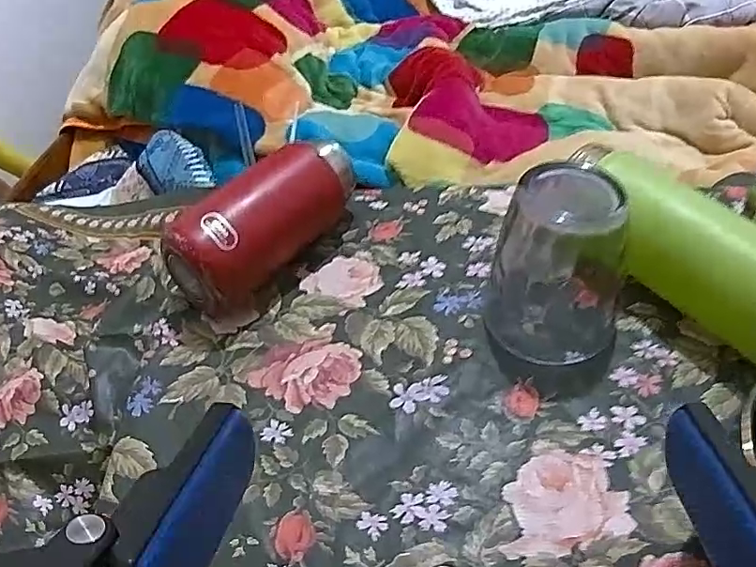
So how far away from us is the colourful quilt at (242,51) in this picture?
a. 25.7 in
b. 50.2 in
a
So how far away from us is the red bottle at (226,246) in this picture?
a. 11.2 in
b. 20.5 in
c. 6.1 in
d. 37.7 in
a
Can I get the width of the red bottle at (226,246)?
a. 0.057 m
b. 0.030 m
a
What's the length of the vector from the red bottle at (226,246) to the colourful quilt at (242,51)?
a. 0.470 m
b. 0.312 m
a
